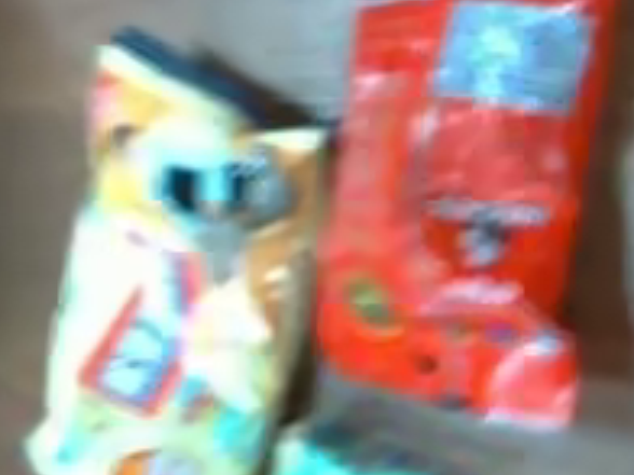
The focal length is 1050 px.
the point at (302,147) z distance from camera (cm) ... 37.1
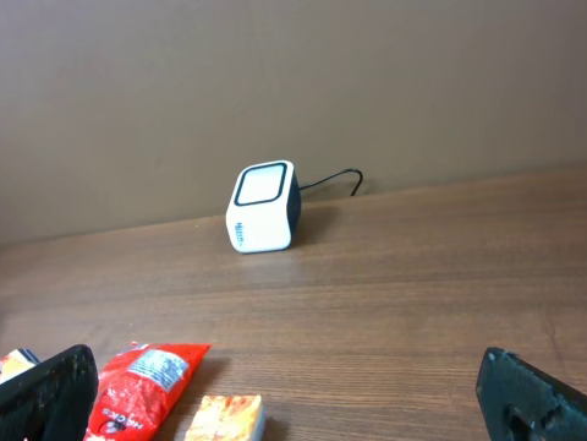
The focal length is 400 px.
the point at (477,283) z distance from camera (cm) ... 38.0
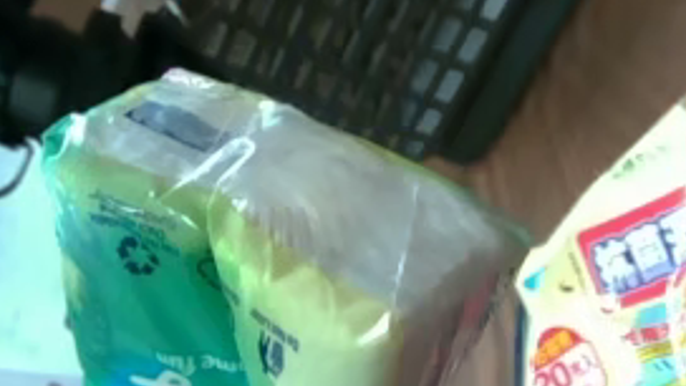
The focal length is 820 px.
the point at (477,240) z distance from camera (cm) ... 8.1
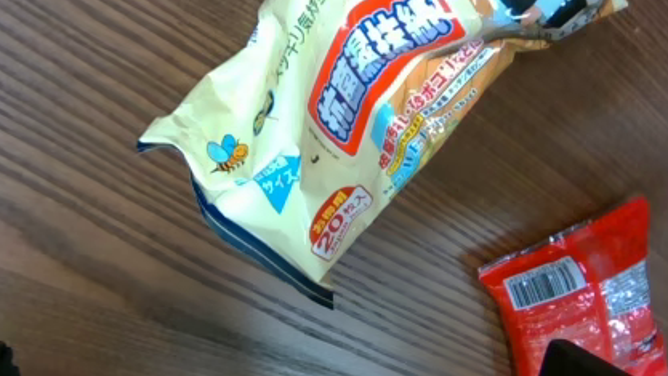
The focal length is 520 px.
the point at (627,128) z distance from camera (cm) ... 33.2
